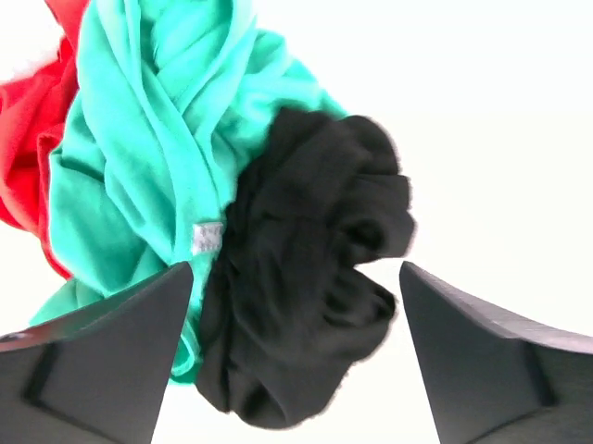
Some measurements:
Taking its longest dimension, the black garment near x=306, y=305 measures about 189 mm.
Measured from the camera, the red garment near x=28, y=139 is 227 mm away.
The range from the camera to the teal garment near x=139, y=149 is 179 mm.
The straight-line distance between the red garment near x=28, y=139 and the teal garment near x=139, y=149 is 106 mm.
